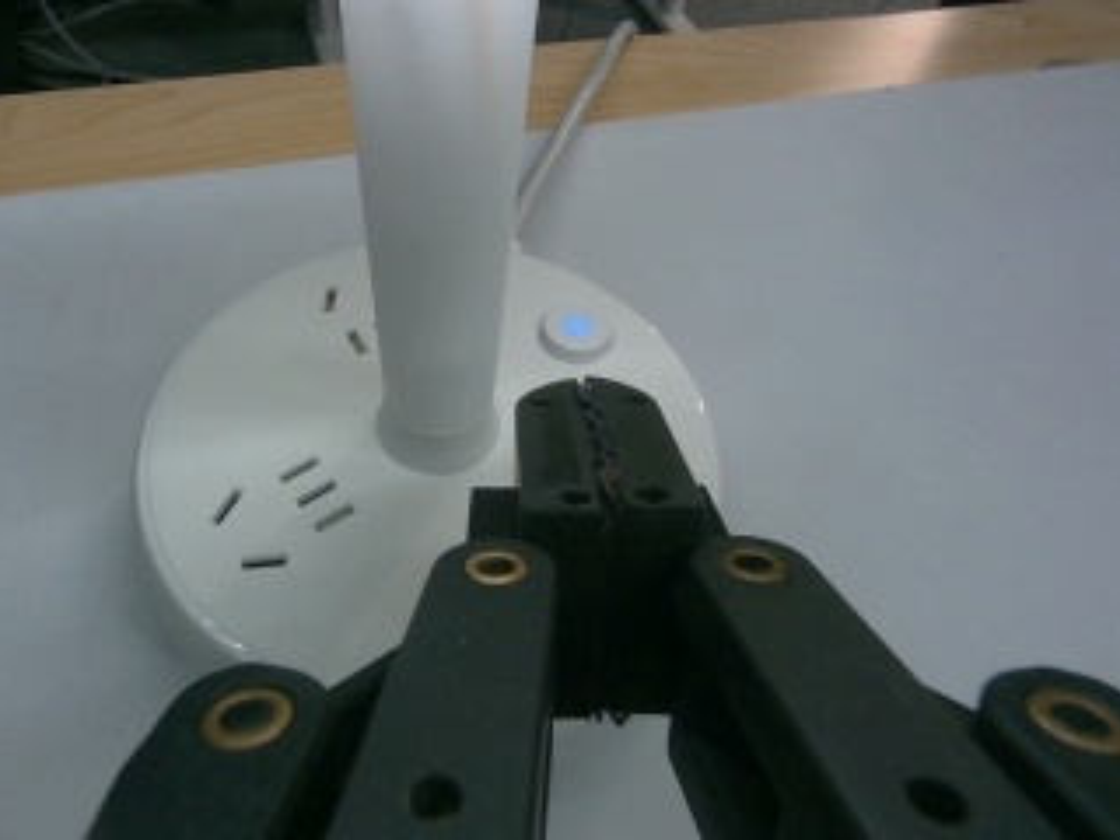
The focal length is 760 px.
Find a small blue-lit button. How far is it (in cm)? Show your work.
Pixel: (575, 334)
Edges: (540, 336), (610, 336)
Span in the image = 610 − 540 = 70 px
Real span ≈ 1.6 cm
Distance = focal length × real span ÷ span in the image = 760 × 1.6 ÷ 70 = 17.4 cm
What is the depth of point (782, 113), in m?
0.293
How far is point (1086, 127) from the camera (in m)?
0.306
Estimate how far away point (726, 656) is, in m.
0.066
